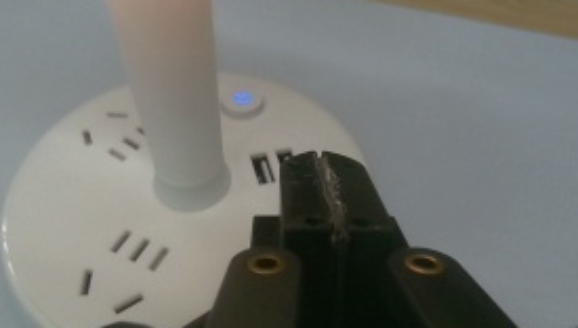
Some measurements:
please estimate depth for point (389, 3) -> Approx. 32.6 cm.
Camera-to-point (263, 165) range? -> Approx. 15.2 cm.
In this picture, how far from the camera is point (513, 207)? -> Approx. 18.6 cm.
